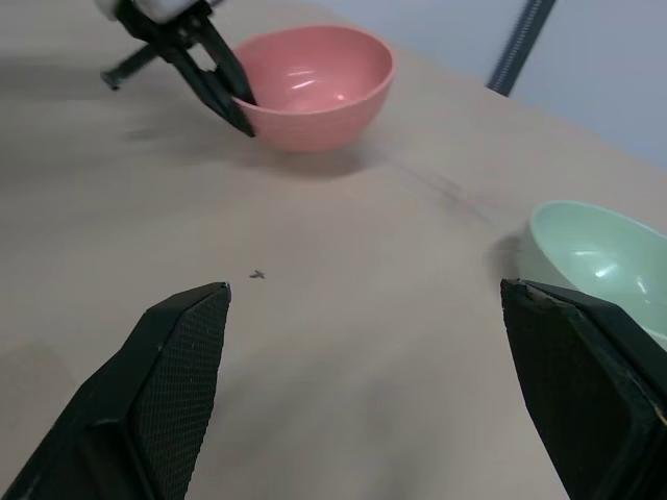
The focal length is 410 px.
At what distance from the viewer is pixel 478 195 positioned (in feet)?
1.278

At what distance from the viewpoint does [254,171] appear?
1.116ft

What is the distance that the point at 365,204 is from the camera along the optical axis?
33.8 cm

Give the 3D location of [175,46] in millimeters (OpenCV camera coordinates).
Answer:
(-111, -148, 297)

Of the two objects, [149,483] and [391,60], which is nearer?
[149,483]

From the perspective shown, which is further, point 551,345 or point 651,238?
point 651,238

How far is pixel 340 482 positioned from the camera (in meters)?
0.174

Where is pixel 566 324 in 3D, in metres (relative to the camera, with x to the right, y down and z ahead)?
(0.042, 0.013, 0.071)

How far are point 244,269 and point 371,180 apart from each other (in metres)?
0.161

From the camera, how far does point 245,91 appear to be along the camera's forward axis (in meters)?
0.315

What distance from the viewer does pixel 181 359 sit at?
2.84 inches

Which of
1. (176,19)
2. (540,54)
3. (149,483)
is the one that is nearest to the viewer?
(149,483)

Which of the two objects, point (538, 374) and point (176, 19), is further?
point (176, 19)

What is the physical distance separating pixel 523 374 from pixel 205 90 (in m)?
0.298

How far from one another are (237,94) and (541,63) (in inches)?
30.02

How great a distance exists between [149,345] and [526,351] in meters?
0.074

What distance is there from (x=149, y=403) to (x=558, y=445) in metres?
0.070

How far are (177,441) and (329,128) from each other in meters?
0.271

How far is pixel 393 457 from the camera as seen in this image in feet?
0.610

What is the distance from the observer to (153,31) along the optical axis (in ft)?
0.953

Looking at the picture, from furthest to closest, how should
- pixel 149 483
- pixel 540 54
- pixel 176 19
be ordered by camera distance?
pixel 540 54 → pixel 176 19 → pixel 149 483

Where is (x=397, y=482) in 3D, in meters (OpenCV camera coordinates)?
(0.030, 0.102, 0.179)

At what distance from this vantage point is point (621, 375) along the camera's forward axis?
0.060 meters
